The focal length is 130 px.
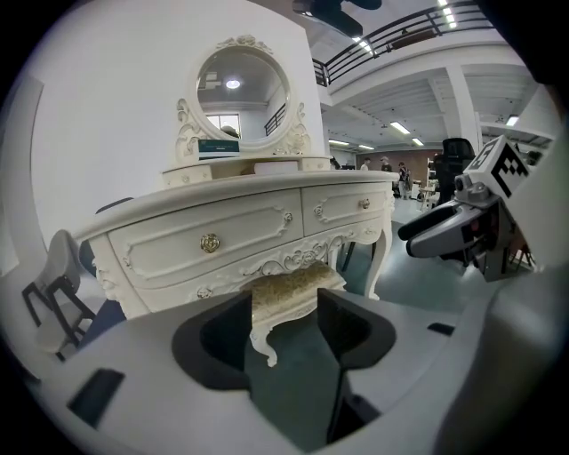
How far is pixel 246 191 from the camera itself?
0.17 m

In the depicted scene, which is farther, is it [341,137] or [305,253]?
[341,137]

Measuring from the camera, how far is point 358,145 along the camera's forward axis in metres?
3.21

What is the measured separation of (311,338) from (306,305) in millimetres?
293

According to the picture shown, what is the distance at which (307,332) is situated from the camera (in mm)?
449

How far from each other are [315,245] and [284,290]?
13.9 cm

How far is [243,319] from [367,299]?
0.08 metres

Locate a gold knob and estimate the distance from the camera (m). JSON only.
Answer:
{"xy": [209, 243], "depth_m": 0.157}

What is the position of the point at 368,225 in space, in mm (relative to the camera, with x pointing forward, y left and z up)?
(306, -211, 5)

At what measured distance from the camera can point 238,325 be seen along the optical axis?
0.233 feet

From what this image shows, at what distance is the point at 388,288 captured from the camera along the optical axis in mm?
573

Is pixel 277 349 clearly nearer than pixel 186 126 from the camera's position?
No

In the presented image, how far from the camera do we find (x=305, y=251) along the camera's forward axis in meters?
0.24

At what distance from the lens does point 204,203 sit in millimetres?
144

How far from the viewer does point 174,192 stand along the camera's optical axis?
0.12 metres

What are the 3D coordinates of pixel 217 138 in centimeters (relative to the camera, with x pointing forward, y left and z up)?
(32.7, 19.8, 26.3)

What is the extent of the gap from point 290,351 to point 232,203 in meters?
0.54

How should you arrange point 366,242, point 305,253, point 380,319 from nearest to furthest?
point 380,319
point 305,253
point 366,242

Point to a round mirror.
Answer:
(242, 83)
